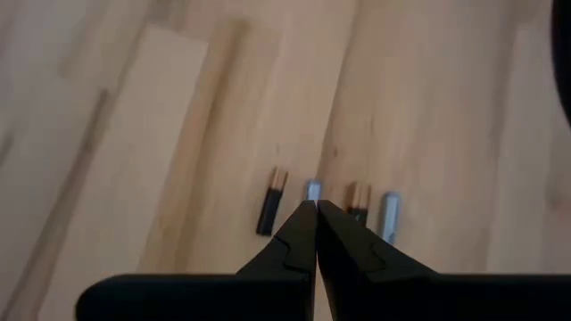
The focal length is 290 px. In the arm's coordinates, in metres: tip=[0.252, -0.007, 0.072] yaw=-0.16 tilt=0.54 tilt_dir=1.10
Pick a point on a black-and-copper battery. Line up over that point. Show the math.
Black-and-copper battery: at (278, 179)
Where the gripper would land: (281, 213)
Offset right in the picture: about -0.003 m
Offset up in the picture: about 0.022 m
Picture right, in the arm's axes = (cos(yaw), sin(yaw)) = (cos(-0.16), sin(-0.16)) = (0.987, -0.159)
Picture up, in the arm's axes = (-sin(yaw), cos(yaw)) = (0.159, 0.987)
Move = offset right * picture right + offset up * picture up = -0.003 * (0.987, -0.159) + 0.022 * (0.159, 0.987) = (0.001, 0.022) m
New position = tip + move = (0.252, -0.007) + (0.001, 0.022) = (0.253, 0.015) m
Distance to move = sqrt(0.001^2 + 0.022^2) = 0.022 m
Lined up to begin with (within 0.02 m)? 0.022 >= 0.02, so no
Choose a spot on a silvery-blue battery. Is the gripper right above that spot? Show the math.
Silvery-blue battery: at (391, 199)
Where the gripper would land: (281, 213)
Offset right in the picture: about 0.076 m
Offset up in the picture: about 0.009 m
Picture right, in the arm's axes = (cos(yaw), sin(yaw)) = (cos(-0.16), sin(-0.16)) = (0.987, -0.159)
Picture up, in the arm's axes = (-sin(yaw), cos(yaw)) = (0.159, 0.987)
Move = offset right * picture right + offset up * picture up = 0.076 * (0.987, -0.159) + 0.009 * (0.159, 0.987) = (0.076, -0.003) m
New position = tip + move = (0.252, -0.007) + (0.076, -0.003) = (0.328, -0.010) m
Distance to move = sqrt(0.076^2 + (-0.003)^2) = 0.076 m
Lined up (within 0.02 m)? 0.076 >= 0.02, so no
